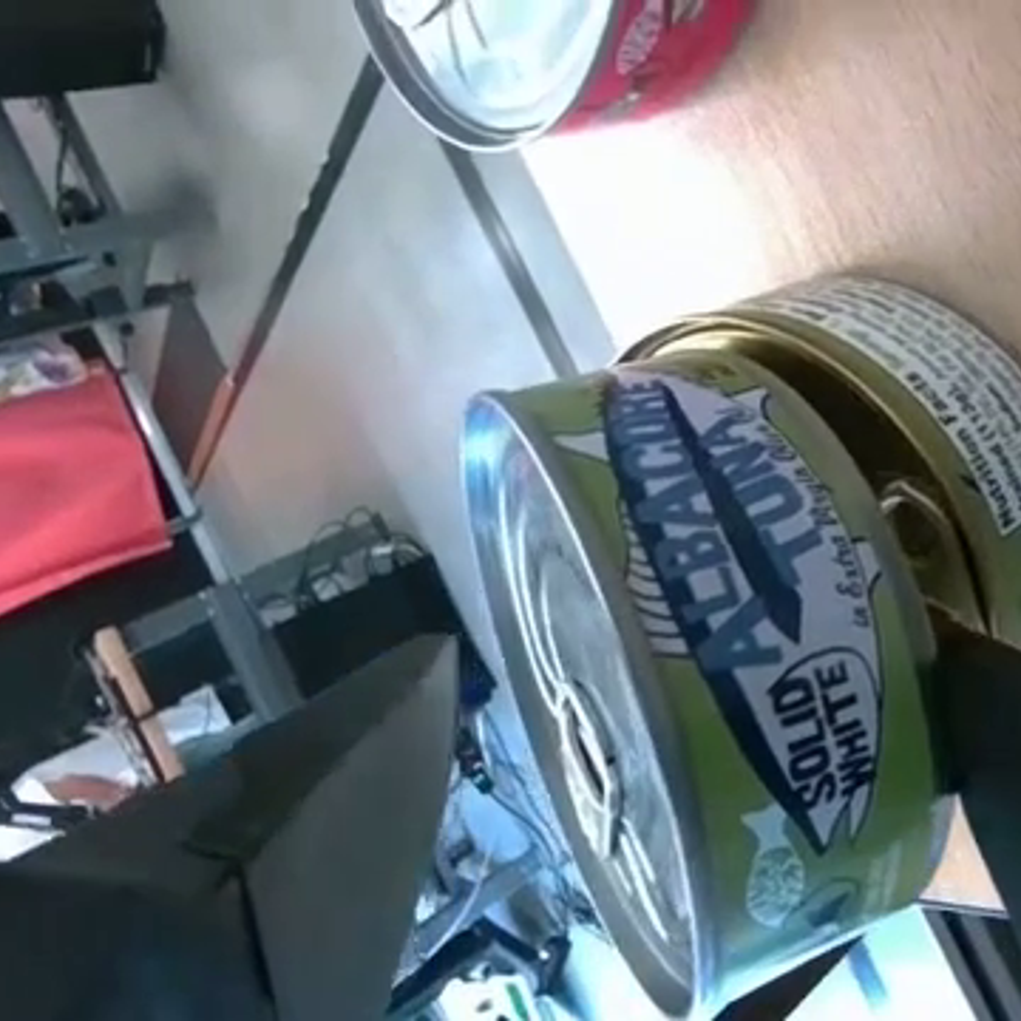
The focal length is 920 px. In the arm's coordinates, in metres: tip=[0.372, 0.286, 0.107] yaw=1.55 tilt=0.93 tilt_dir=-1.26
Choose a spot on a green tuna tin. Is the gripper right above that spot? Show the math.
Green tuna tin: at (687, 721)
Where the gripper would land: (709, 679)
Error right in the picture ≈ 0.010 m, ignoring height (the point only appears left of the landing spot because of the viewpoint)
Error up in the picture ≈ 0.010 m, ignoring height (the point only appears below the landing spot because of the viewpoint)
Picture right, in the arm's axes = (cos(yaw), sin(yaw)) = (cos(1.55), sin(1.55)) = (0.021, 1.000)
Picture up, in the arm's axes = (-sin(yaw), cos(yaw)) = (-1.000, 0.021)
Move = error right × picture right + error up × picture up = 0.010 × (0.021, 1.000) + 0.010 × (-1.000, 0.021) = (-0.010, 0.010) m
Target = tip + move = (0.372, 0.286) + (-0.010, 0.010) = (0.362, 0.296) m
Distance to move = √((-0.010)² + 0.010²) = 0.014 m
Lined up (within 0.02 m)? 0.014 < 0.02, so yes
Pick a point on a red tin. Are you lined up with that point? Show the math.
Red tin: at (594, 43)
Where the gripper would land: (709, 679)
Error right in the picture ≈ -0.065 m
Error up in the picture ≈ 0.059 m
Picture right, in the arm's axes = (cos(yaw), sin(yaw)) = (cos(1.55), sin(1.55)) = (0.021, 1.000)
Picture up, in the arm's axes = (-sin(yaw), cos(yaw)) = (-1.000, 0.021)
Move = error right × picture right + error up × picture up = -0.065 × (0.021, 1.000) + 0.059 × (-1.000, 0.021) = (-0.060, -0.064) m
Target = tip + move = (0.372, 0.286) + (-0.060, -0.064) = (0.312, 0.222) m
Distance to move = √((-0.060)² + (-0.064)²) = 0.088 m
Lined up (within 0.02 m)? 0.088 ≥ 0.02, so no
